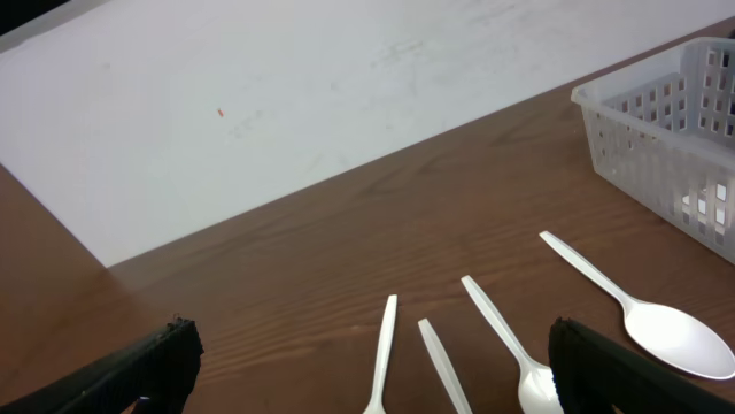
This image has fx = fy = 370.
1. Would a 5.4 centimetres advance of the TCP along its approach vector fall short of the spoon at [670, 334]?
Yes.
2. Would a 17 centimetres advance of the TCP along its approach vector fall short of the white plastic utensil at [440, 358]?
No.
3. Would a 50 centimetres advance of the TCP along its approach vector fall short of the white perforated basket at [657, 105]?
No.
